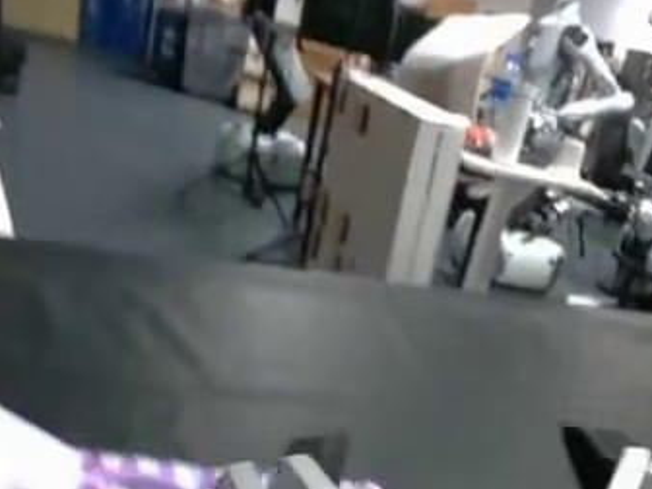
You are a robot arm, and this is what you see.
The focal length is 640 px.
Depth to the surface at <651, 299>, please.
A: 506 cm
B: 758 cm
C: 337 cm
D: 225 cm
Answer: D
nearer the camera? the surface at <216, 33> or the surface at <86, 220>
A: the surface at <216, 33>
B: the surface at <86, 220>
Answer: B
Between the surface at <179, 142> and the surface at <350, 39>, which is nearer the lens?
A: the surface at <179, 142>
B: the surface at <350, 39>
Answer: B
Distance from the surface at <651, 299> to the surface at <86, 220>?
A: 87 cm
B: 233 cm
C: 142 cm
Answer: B
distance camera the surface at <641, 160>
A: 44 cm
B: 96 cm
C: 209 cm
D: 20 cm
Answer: C
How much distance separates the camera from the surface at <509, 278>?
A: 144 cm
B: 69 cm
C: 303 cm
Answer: C
